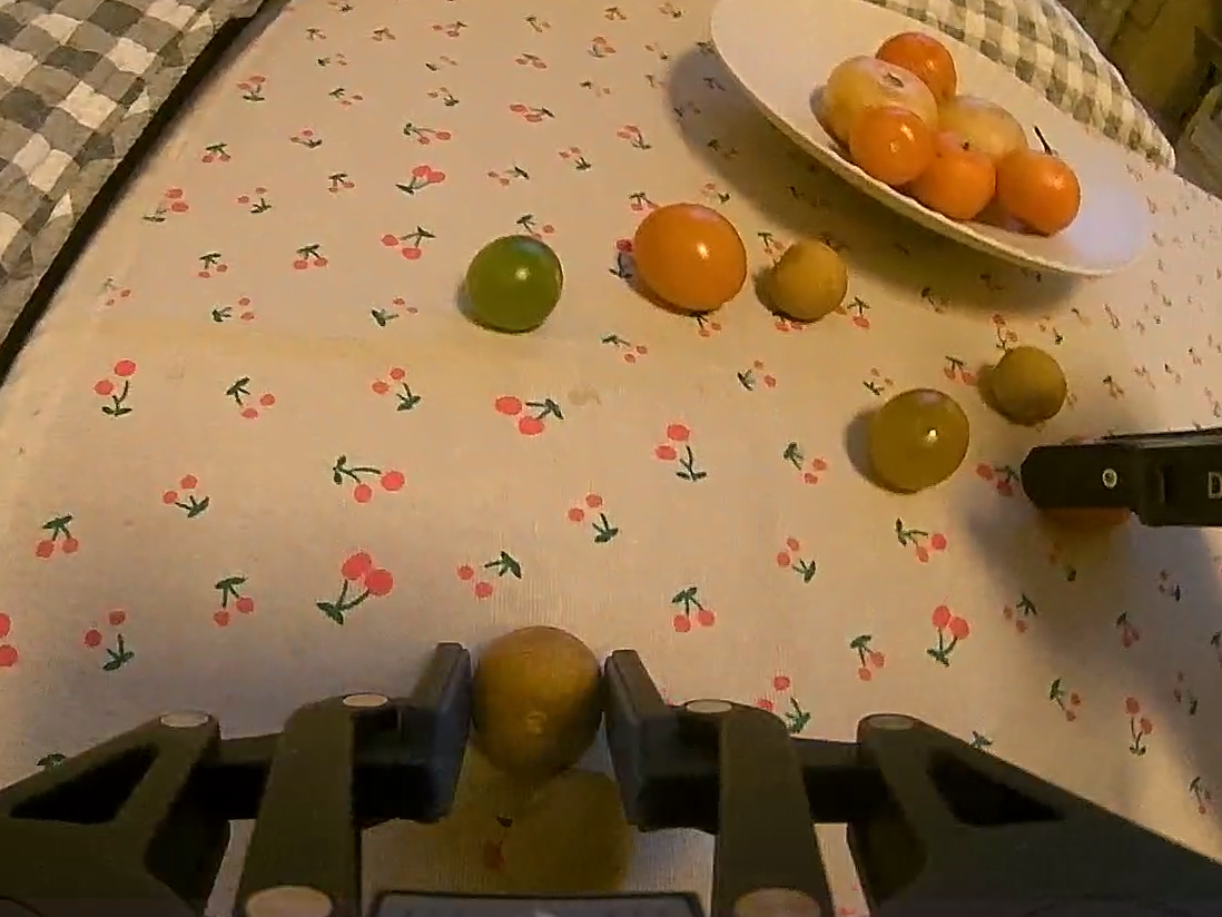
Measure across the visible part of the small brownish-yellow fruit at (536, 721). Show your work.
Physical size ≈ 2.9 cm
Edge pixels: (536, 627), (536, 781)
Size in pixels = 781 - 627 = 154 px
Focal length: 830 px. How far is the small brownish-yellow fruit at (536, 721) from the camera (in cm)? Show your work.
Depth = focal length × physical size / size in pixels = 830 × 2.9 / 154 = 15.6 cm
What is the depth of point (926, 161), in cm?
27.0
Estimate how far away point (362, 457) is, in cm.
20.2
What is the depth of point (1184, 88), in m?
1.663
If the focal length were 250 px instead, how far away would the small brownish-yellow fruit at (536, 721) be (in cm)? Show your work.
Depth = focal length × physical size / size in pixels = 250 × 2.9 / 154 = 4.7 cm
